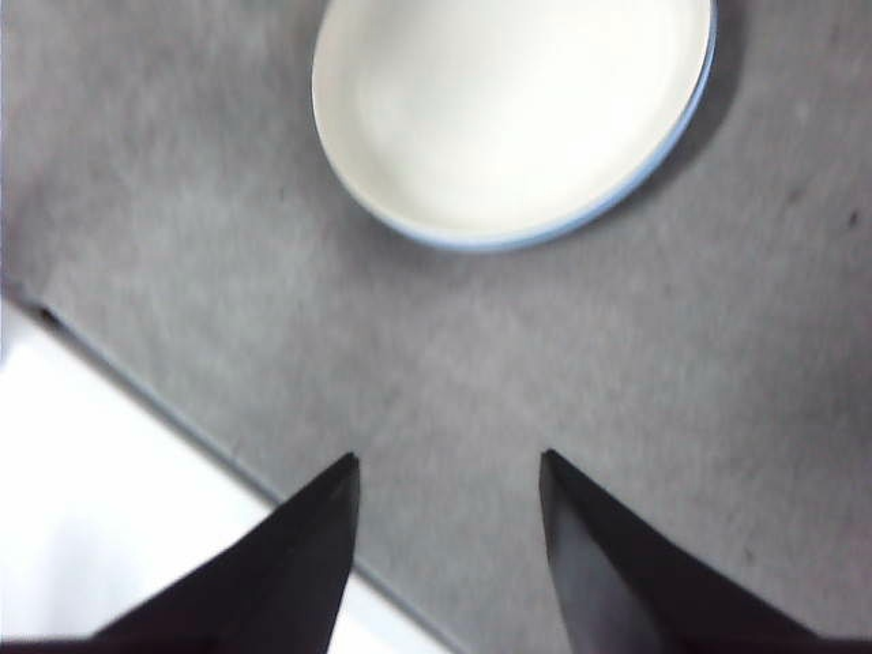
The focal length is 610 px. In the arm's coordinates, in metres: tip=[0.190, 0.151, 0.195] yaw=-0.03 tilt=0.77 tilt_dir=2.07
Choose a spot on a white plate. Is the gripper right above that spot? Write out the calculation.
White plate: at (485, 123)
Where the gripper would land: (615, 489)
Error right in the image ~ -0.053 m
Error up in the image ~ 0.189 m
Image right, in the arm's axes = (cos(yaw), sin(yaw)) = (cos(-0.03), sin(-0.03)) = (1.000, -0.030)
Image up, in the arm's axes = (-sin(yaw), cos(yaw)) = (0.030, 1.000)
Move = error right * image right + error up * image up = -0.053 * (1.000, -0.030) + 0.189 * (0.030, 1.000) = (-0.047, 0.191) m
New position = tip + move = (0.190, 0.151) + (-0.047, 0.191) = (0.143, 0.342) m
Distance to move = sqrt((-0.047)**2 + 0.191**2) = 0.197 m
Lined up (within 0.02 m)? 0.197 >= 0.02, so no
